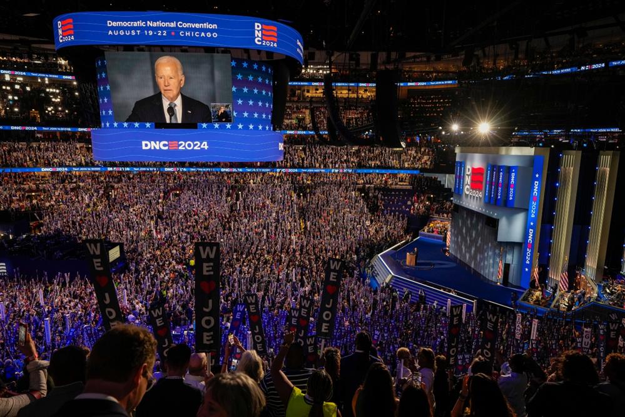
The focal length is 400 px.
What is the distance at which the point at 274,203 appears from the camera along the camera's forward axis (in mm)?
26812

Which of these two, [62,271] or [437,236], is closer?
[62,271]

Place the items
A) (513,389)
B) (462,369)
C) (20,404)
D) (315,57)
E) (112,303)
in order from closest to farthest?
(20,404)
(513,389)
(112,303)
(462,369)
(315,57)

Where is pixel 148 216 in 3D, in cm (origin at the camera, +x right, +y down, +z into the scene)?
(-971, 46, 2345)

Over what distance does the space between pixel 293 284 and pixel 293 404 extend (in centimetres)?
1203

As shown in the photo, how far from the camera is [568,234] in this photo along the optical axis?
17.3 m

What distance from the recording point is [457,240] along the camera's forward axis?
23.4 meters

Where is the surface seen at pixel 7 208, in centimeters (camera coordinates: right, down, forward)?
(-2072, -2, 2692)

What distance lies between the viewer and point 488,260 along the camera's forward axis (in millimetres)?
19203

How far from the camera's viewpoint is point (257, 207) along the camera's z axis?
25.3 metres

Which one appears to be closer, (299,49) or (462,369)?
(462,369)

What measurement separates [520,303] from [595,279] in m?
4.93

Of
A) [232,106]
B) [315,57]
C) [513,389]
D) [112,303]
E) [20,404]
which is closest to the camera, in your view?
[20,404]

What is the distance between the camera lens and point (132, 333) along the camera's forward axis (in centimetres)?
185

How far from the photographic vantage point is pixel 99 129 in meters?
17.0

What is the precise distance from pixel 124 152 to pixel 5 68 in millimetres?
19839

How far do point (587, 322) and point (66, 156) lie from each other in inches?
1328

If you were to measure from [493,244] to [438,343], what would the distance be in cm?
959

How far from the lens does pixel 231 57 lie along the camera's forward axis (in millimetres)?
17312

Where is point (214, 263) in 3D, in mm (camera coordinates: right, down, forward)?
(-1416, 798, 5707)

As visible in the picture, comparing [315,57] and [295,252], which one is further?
[315,57]

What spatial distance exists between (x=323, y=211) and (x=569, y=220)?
44.9ft

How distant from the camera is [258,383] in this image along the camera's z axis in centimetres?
350
